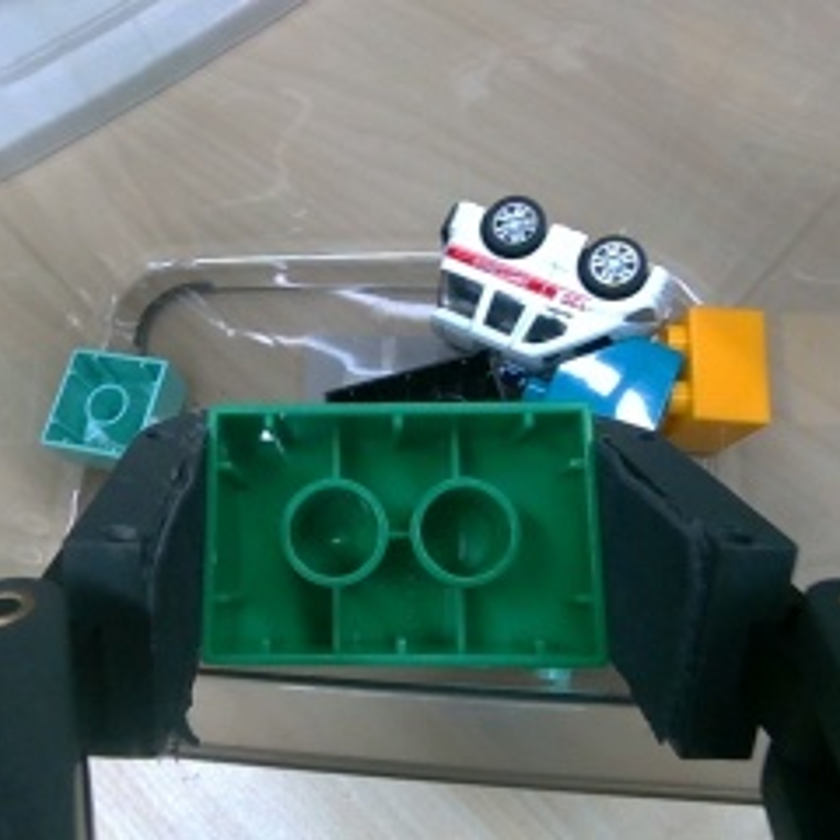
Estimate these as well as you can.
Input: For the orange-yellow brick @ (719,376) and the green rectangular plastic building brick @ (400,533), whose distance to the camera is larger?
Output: the orange-yellow brick
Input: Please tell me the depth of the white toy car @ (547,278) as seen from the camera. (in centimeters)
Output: 20.1 centimeters
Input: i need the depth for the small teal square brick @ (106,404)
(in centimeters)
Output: 22.8 centimeters
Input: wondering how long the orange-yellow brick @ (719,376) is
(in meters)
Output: 0.040 meters
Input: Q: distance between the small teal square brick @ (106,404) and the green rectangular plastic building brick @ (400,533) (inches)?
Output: 6.3 inches
